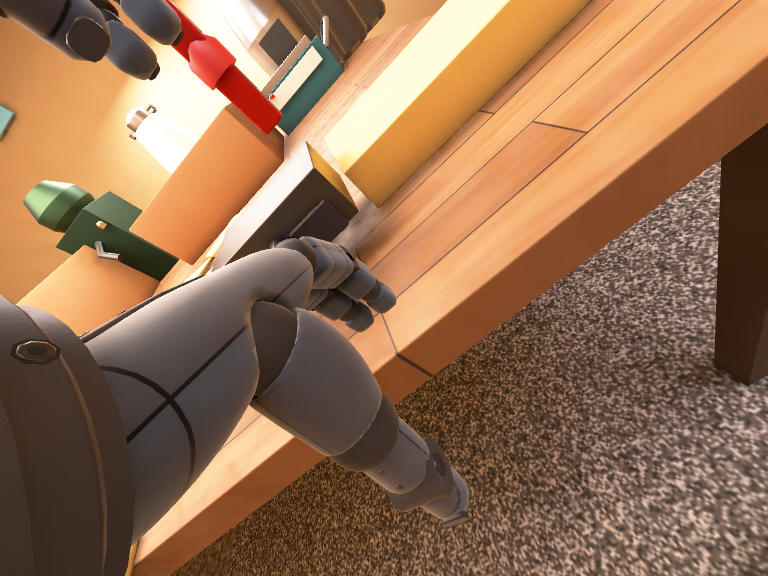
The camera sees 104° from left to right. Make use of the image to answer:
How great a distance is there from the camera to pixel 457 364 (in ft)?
3.393

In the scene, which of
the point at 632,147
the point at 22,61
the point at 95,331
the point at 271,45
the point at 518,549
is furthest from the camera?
the point at 22,61

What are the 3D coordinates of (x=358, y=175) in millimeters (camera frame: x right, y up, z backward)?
(-29, 127, -336)

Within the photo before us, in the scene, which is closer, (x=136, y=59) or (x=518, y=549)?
(x=136, y=59)

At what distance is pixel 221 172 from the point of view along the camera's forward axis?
3.277ft

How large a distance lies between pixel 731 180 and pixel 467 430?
0.805m

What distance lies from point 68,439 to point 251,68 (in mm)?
2723

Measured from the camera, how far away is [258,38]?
3.917 feet

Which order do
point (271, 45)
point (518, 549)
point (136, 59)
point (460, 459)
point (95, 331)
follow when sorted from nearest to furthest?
point (95, 331) → point (136, 59) → point (518, 549) → point (460, 459) → point (271, 45)

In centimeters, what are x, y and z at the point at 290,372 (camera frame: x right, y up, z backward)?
(-2.1, -1.9, -6.8)

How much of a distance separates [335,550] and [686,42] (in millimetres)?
1324

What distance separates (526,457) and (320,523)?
0.771 metres

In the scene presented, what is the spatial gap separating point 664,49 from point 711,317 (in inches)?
29.89

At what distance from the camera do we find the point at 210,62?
183 millimetres

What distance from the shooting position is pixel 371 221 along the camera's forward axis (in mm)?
360

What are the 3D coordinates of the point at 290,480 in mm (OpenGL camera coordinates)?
(-90, -184, -286)

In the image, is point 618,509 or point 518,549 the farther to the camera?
point 518,549

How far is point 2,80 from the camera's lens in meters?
1.816

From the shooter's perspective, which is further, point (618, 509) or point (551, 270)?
point (618, 509)

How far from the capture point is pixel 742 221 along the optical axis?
1.092ft

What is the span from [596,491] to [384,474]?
827 millimetres

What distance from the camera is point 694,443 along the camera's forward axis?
1.956 feet

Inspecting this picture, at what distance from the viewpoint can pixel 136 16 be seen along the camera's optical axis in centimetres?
12.0
